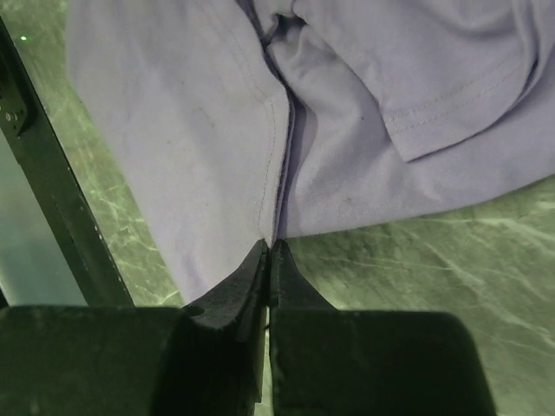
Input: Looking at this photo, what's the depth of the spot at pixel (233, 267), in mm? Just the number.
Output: 238
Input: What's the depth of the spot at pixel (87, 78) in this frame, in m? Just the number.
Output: 0.289
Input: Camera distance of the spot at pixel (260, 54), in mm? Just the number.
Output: 177
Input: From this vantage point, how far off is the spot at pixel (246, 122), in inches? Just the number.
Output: 7.9
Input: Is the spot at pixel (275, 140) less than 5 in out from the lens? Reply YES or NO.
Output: NO
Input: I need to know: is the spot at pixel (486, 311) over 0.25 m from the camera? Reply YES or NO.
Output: NO
